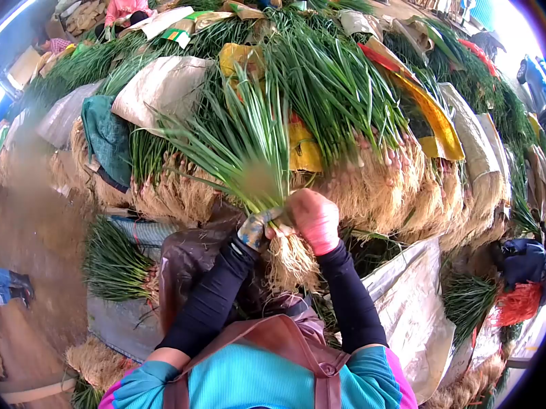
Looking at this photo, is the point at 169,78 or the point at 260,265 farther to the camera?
the point at 169,78

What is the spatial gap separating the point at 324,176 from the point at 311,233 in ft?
0.674

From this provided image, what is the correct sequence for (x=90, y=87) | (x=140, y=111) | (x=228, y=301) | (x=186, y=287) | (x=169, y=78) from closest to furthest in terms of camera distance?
(x=228, y=301)
(x=186, y=287)
(x=140, y=111)
(x=169, y=78)
(x=90, y=87)

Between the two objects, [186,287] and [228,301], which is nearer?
[228,301]

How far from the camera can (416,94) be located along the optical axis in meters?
0.483

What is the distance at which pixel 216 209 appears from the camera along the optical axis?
1.712 ft

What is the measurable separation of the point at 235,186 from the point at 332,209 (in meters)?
0.192

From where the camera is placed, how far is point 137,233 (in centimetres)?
73.8

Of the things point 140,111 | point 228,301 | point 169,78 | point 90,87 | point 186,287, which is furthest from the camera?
point 90,87

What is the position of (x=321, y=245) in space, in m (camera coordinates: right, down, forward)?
(0.086, 0.074, 0.363)

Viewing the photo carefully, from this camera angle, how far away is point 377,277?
2.032 ft

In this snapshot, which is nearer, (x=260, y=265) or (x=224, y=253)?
(x=224, y=253)

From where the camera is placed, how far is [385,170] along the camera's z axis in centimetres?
42.7

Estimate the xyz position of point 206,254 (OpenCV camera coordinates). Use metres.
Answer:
(-0.137, 0.106, 0.414)

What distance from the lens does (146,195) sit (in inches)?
22.20

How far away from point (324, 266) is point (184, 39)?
1244 mm

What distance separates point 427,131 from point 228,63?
611 millimetres

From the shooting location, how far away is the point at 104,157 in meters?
0.541

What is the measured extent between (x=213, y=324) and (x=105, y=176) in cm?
64.2

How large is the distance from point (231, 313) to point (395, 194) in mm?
451

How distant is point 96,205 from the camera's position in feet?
2.711

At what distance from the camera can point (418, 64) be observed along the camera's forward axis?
73.9 centimetres

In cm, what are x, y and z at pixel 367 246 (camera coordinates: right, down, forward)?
(35.6, 15.7, 71.9)
